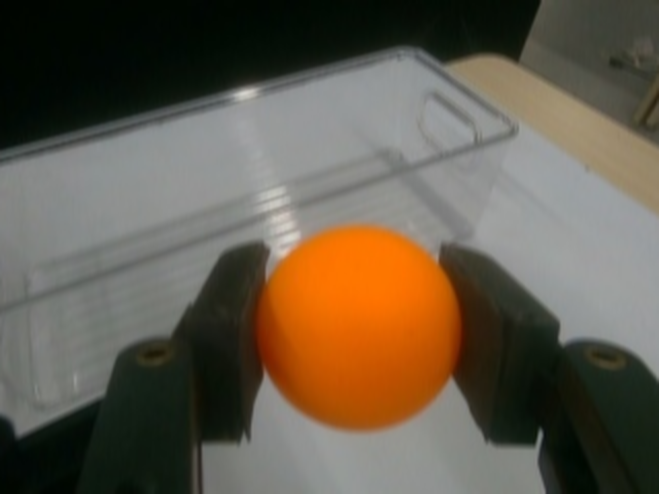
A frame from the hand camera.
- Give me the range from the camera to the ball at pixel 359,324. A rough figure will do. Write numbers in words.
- seven centimetres
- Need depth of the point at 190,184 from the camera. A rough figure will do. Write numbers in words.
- twenty-six centimetres
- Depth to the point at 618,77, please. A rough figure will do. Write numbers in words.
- one hundred sixty-seven centimetres
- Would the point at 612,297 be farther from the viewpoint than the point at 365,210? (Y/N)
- Y
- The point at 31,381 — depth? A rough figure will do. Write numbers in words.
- nineteen centimetres
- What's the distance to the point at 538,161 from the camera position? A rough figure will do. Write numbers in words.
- thirty-two centimetres
